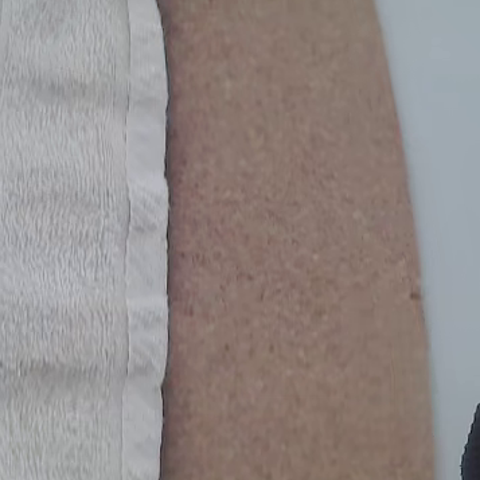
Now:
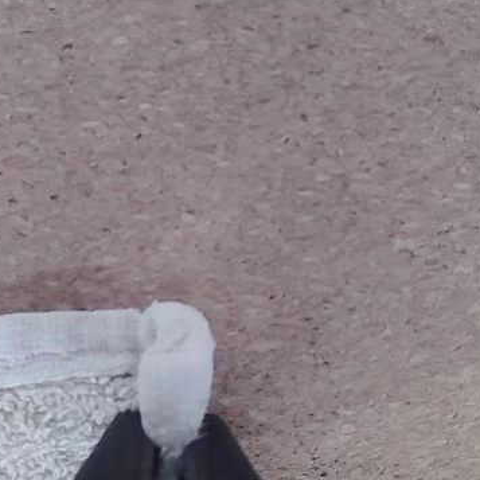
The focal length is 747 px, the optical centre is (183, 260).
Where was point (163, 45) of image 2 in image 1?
out of view
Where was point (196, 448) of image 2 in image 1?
on the gripper
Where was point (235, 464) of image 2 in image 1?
on the gripper
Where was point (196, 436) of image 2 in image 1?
on the gripper
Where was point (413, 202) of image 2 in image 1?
out of view
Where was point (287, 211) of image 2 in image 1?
out of view
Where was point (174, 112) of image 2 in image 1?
out of view
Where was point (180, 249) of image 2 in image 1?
out of view
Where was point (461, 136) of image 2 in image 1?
out of view
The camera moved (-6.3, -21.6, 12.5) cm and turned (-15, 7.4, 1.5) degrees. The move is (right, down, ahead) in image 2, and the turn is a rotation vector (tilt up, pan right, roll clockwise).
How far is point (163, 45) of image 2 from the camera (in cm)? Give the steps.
Match in image 1: out of view, so can't triangulate
Depth ≈ 9.8 cm
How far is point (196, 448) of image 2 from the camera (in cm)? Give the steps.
Match in image 1: it moves with the camera, so can't triangulate
Depth ≈ 7.9 cm
